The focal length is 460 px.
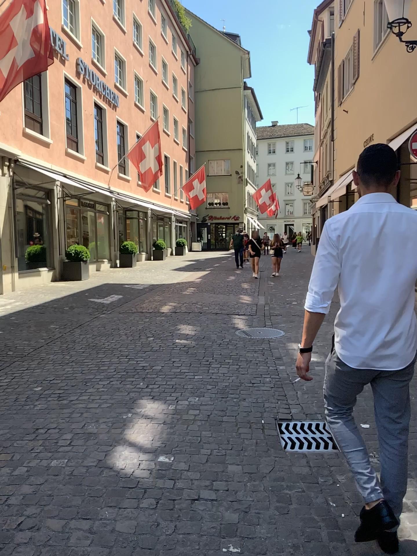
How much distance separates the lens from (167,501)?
239 centimetres

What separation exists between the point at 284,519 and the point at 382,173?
5.53 ft

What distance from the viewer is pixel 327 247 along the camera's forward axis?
1922 mm

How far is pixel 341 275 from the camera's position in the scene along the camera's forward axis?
1.96 metres

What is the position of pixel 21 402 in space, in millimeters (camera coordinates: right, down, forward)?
(-1587, 1061, 3928)

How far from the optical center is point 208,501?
2400 millimetres

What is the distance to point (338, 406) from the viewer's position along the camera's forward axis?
207 centimetres

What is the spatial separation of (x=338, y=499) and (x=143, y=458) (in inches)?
46.2

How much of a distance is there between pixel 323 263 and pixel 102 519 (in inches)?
63.3

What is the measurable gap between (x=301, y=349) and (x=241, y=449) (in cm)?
123

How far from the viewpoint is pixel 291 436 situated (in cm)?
324

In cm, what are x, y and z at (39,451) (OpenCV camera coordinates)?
(-110, 113, 299)

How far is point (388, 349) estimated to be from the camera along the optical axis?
6.22 feet

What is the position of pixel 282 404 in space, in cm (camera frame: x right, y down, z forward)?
(61, 106, 387)

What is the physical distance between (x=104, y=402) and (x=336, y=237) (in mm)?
2705

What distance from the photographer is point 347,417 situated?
2.08m

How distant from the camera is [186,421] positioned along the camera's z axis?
3.46 m
